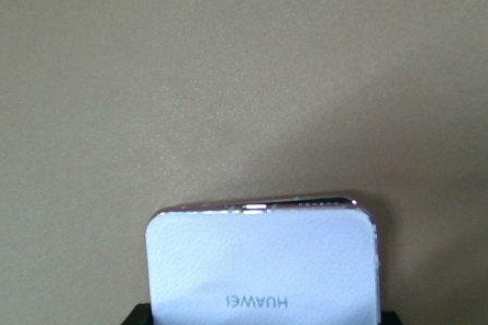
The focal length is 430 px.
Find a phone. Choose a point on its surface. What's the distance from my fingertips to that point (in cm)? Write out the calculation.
Where the fingertips would meet: pixel (271, 322), depth: about 16.4 cm
Phone: pixel (266, 297), depth: about 14.4 cm
Ahead = object depth - fingertip depth = 14.4 - 16.4 = -2.0 cm
Right of the fingertips: about 0.0 cm
Down from the fingertips: about -1.6 cm
Distance = sqrt(ahead^2 + right^2 + down^2) = sqrt((-2.0)^2 + 0.0^2 + (-1.6)^2) = 2.6 cm
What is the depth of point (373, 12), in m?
0.145
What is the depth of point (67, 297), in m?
0.162
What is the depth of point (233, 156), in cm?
15.3
